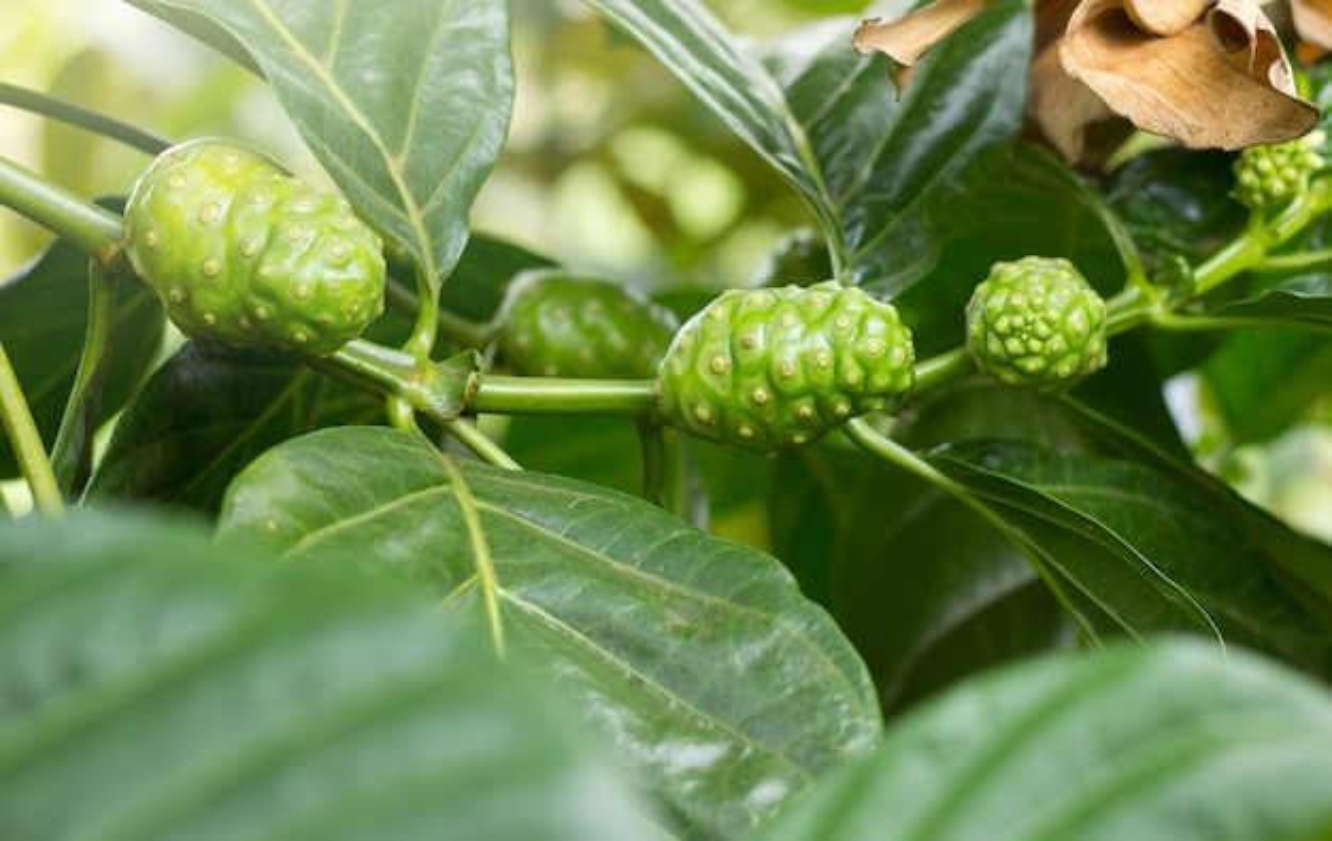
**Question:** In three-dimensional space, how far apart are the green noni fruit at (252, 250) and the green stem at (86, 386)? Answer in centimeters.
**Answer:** Approximately 6.5 centimeters.

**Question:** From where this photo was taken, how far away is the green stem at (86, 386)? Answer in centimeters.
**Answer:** 57.7 centimeters, roughly.

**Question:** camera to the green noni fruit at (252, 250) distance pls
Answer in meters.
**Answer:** 0.543 meters.

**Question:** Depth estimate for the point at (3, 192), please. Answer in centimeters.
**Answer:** Roughly 55.7 centimeters from the viewpoint.

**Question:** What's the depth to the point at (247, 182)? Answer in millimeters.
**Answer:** I'd say 553 millimeters.

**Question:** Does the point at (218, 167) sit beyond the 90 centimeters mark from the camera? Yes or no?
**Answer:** No.

